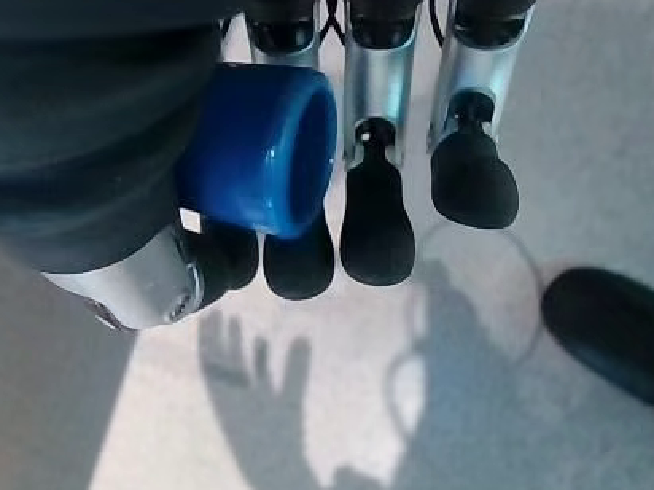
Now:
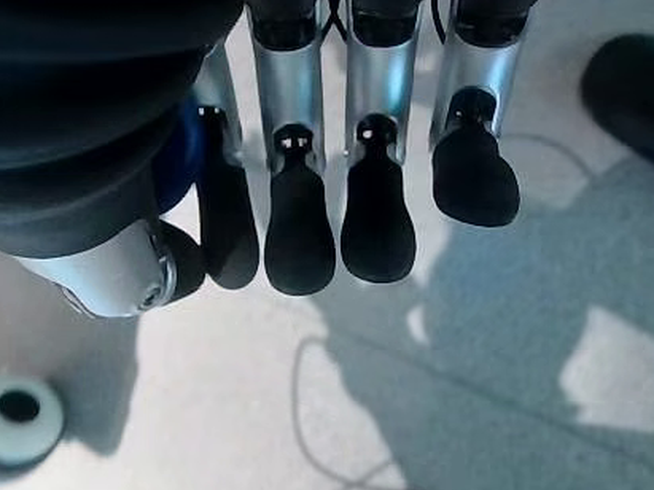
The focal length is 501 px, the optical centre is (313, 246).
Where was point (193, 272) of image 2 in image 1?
on the gripper
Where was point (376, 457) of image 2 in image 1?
out of view
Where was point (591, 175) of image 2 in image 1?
[565, 404]
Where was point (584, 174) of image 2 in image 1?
[558, 402]
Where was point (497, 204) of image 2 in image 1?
on the gripper
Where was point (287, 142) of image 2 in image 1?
moved
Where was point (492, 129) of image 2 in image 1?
on the gripper
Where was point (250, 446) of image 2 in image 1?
out of view
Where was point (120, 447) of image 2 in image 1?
out of view
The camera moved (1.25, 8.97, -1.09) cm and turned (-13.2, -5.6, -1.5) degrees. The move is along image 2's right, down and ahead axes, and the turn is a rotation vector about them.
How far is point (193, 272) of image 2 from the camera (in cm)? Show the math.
In image 1: it moves with the camera, so can't triangulate
Depth by eye ≈ 12.2 cm
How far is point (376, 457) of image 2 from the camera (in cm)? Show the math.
In image 1: out of view, so can't triangulate
Depth by eye ≈ 44.7 cm
